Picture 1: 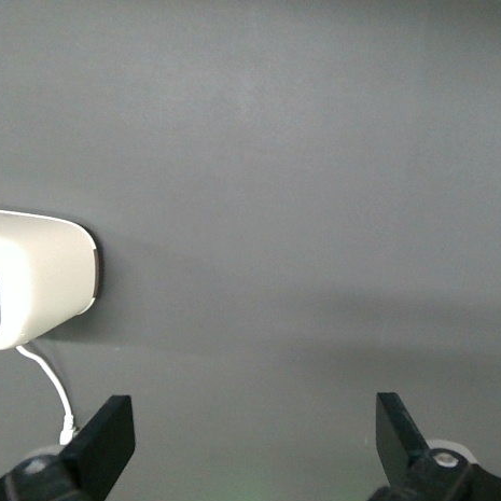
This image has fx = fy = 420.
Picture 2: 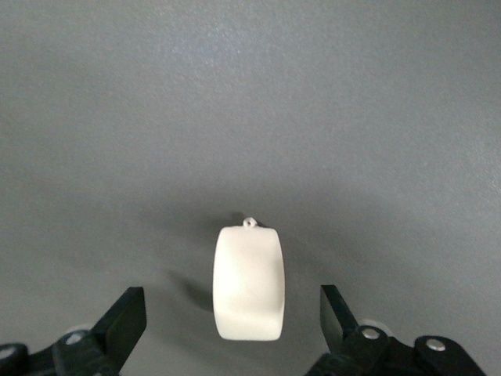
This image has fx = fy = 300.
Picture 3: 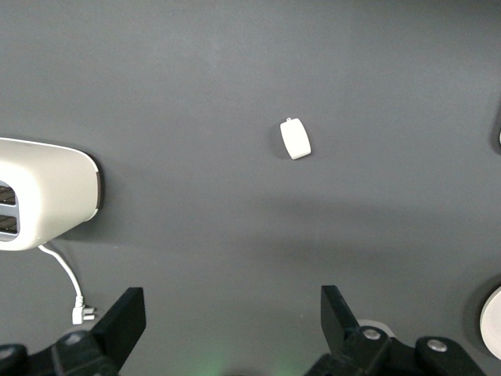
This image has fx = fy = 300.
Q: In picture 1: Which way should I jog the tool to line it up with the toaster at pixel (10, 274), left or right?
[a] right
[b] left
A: [b] left
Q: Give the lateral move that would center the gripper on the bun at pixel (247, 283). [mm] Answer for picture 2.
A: right 8 mm
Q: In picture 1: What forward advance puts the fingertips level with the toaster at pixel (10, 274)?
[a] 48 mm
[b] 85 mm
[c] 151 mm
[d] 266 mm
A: [d] 266 mm
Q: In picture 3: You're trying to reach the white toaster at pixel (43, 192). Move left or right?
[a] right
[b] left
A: [b] left
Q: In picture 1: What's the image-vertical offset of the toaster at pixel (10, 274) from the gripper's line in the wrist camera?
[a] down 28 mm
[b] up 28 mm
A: [b] up 28 mm
